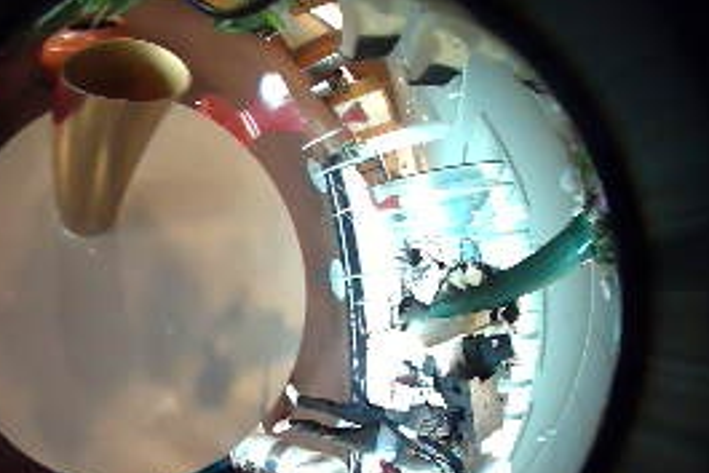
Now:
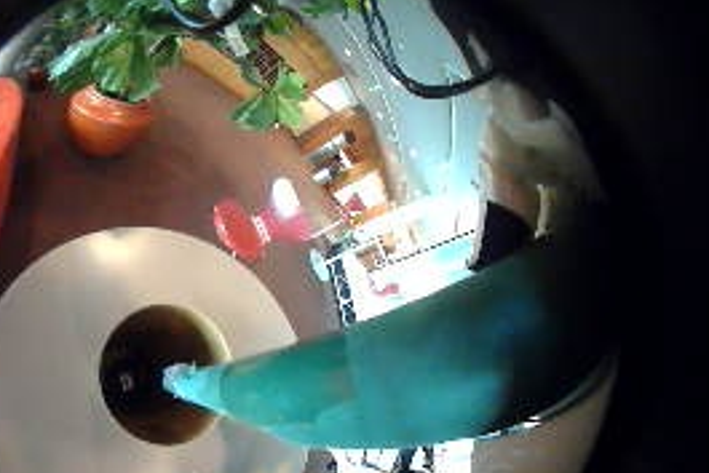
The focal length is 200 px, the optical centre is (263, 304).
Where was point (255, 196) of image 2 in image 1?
[244, 101]
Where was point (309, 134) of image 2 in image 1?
[305, 49]
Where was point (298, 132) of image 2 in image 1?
[293, 45]
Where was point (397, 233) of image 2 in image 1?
[401, 153]
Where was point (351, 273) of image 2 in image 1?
[351, 185]
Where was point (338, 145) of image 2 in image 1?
[339, 60]
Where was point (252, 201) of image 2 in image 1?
[241, 106]
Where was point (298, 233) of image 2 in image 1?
[290, 125]
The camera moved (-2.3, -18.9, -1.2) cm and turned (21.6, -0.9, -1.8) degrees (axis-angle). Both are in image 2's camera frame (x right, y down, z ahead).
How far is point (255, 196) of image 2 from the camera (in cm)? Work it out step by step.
Same point in image 1: (244, 101)
Lens distortion: too large to triangulate
Depth ~ 260.9 cm
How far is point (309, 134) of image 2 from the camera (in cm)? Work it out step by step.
Same point in image 1: (305, 49)
Lens distortion: too large to triangulate
Depth ~ 557.6 cm
